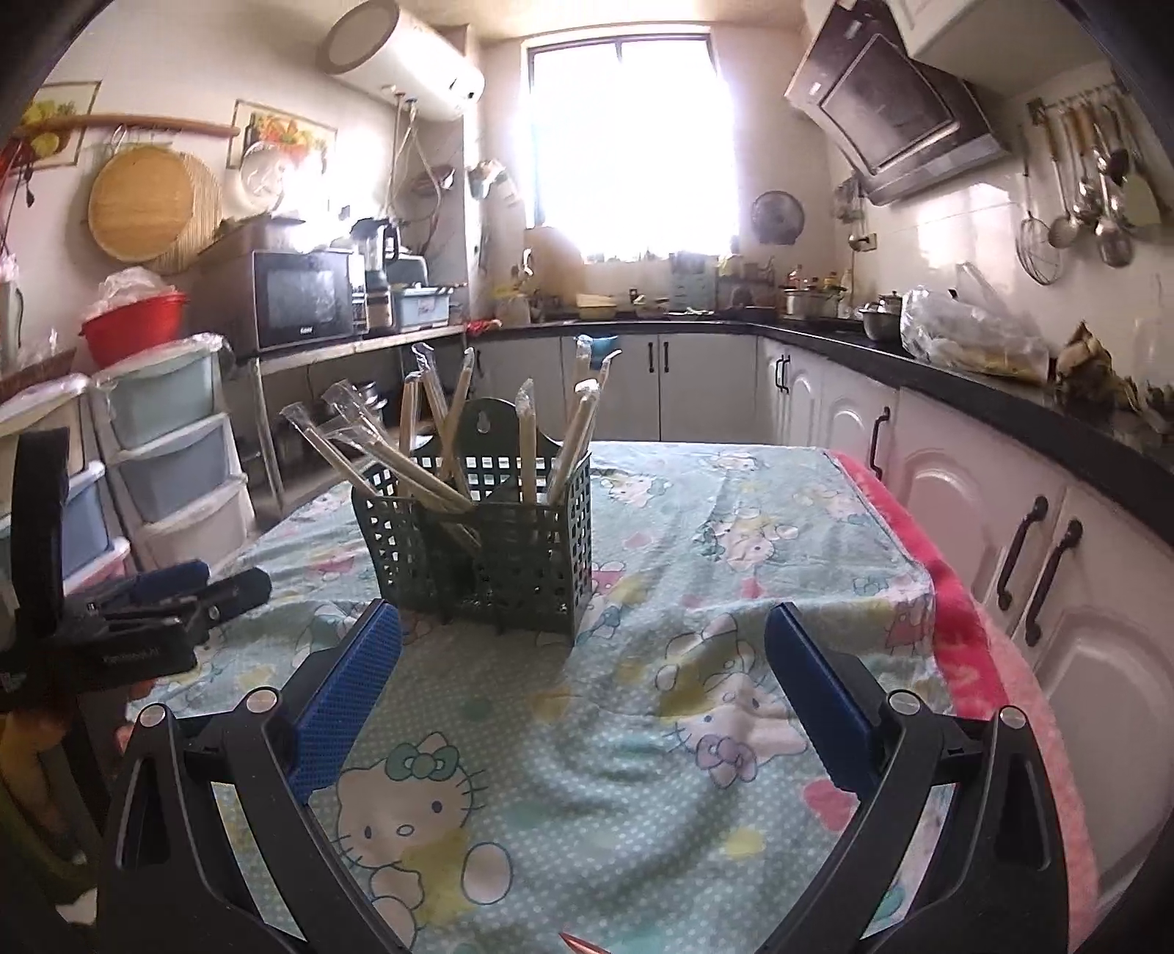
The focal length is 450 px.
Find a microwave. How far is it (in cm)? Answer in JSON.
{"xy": [263, 299], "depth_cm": 82.1}
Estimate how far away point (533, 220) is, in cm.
223.1
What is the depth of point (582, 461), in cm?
31.4
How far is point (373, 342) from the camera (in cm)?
124.3
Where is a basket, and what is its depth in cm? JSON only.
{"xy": [527, 577], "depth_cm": 30.6}
